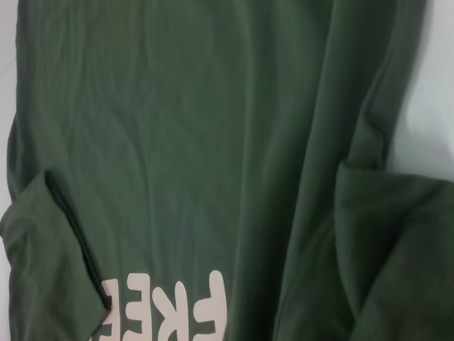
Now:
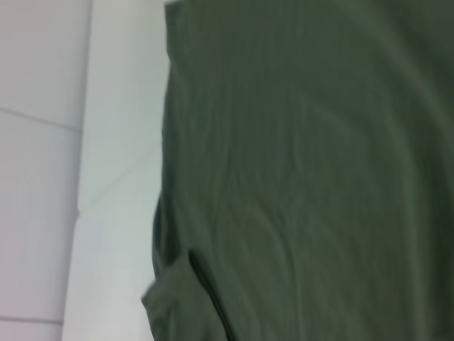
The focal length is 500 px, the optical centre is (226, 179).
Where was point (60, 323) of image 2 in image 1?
out of view
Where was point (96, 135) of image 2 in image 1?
out of view
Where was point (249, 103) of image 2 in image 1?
[102, 0]
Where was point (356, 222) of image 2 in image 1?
[204, 116]
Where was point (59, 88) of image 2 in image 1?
out of view
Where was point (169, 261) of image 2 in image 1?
[24, 185]
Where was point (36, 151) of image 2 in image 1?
out of view
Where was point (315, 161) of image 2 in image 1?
[166, 56]
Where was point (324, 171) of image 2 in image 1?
[175, 66]
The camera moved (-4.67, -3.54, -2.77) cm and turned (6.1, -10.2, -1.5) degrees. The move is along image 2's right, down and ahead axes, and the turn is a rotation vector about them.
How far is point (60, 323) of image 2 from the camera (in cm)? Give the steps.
Match in image 1: out of view, so can't triangulate
Depth by eye: about 94.3 cm
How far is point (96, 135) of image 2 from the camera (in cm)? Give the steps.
Match in image 1: out of view, so can't triangulate
Depth by eye: about 96.7 cm
